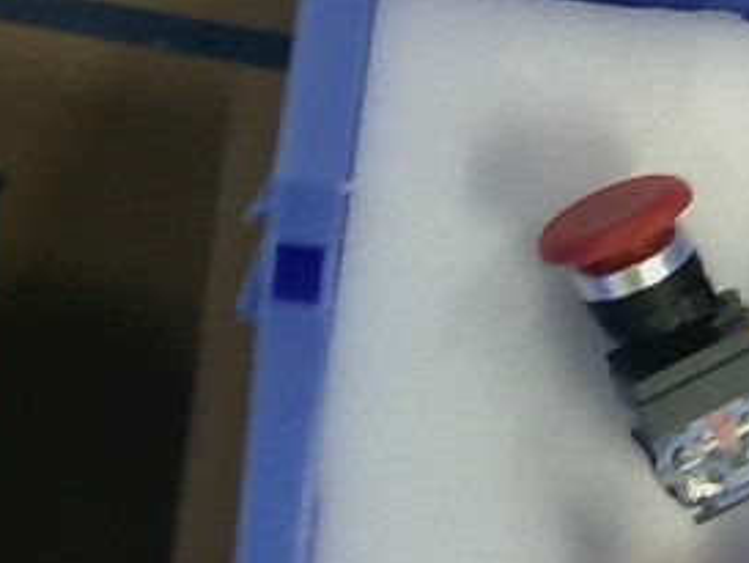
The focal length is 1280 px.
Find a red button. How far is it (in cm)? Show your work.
Location: (621, 221)
Edges: (541, 257), (689, 197)
Span in the image = sqrt((689 - 541)^2 + (257 - 197)^2) = 160 px
Actual span ≈ 3.7 cm
Depth = focal length * actual span / span in the image = 1280 * 3.7 / 160 = 29.6 cm
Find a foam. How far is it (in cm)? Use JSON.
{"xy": [495, 509], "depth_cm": 33.2}
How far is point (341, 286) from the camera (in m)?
0.319
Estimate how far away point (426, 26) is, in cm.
30.8
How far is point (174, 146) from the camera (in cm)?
33.8
